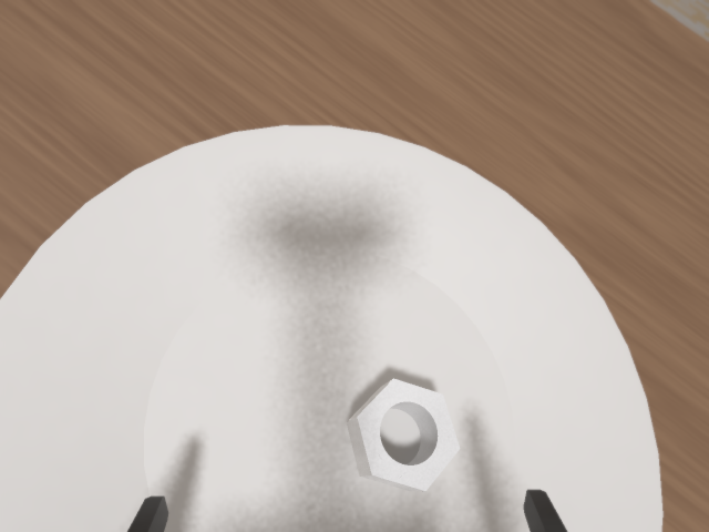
Depth to the nut at (429,427), please. I need it in millimetres. Number only.
180

The nut at (429,427) to the plate at (290,328), how far? I need it in millimetres. Number only.
62

the depth at the plate at (290,328)? I need it in millimetres. Number only.
193

